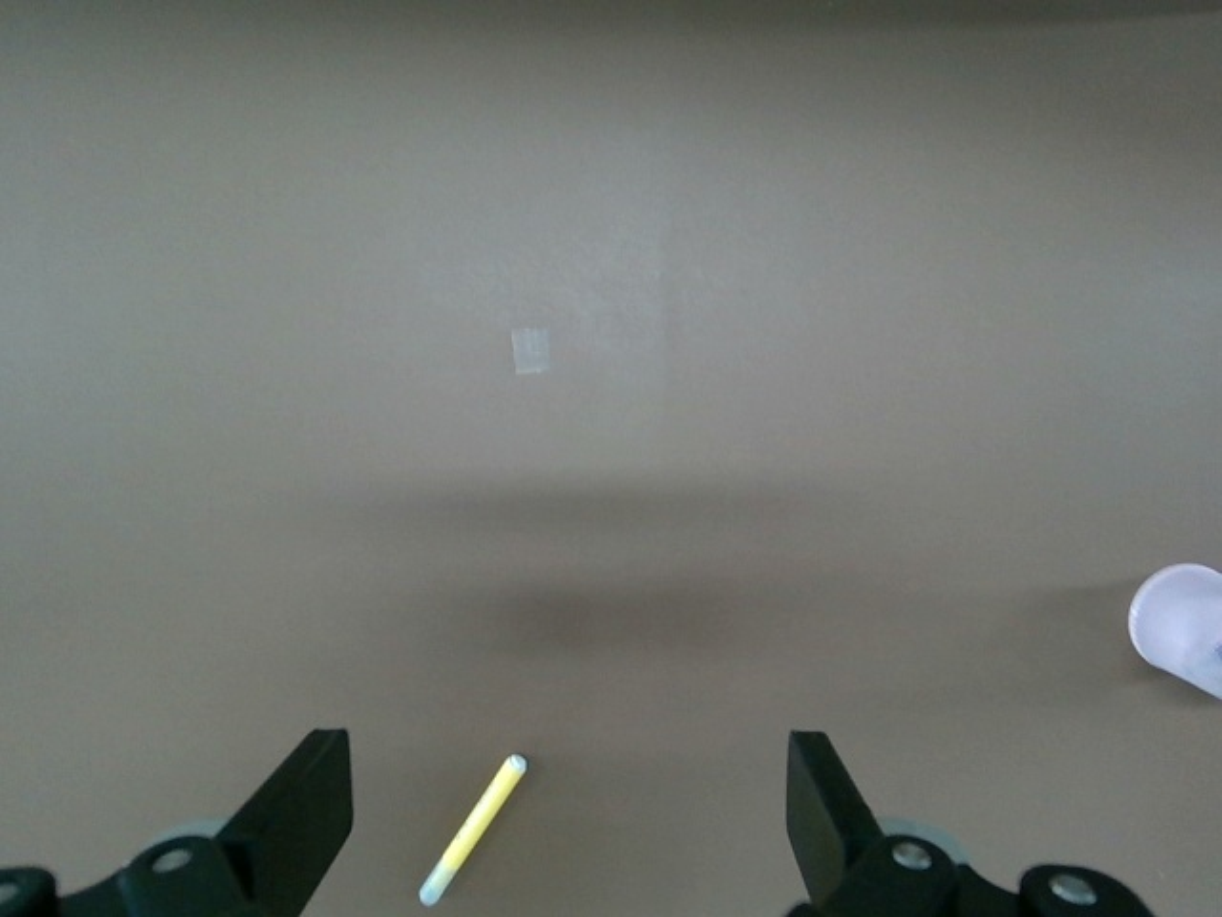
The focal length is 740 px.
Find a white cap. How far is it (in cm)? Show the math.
Pixel: (1177, 602)
Edges: (1175, 566), (1175, 673)
Apparent size = 673 - 566 = 107 px
Actual size ≈ 7.6 cm
Depth = focal length * actual size / apparent size = 740 * 7.6 / 107 = 52.6 cm
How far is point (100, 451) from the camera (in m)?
0.508
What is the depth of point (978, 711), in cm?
54.6
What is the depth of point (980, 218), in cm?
49.8
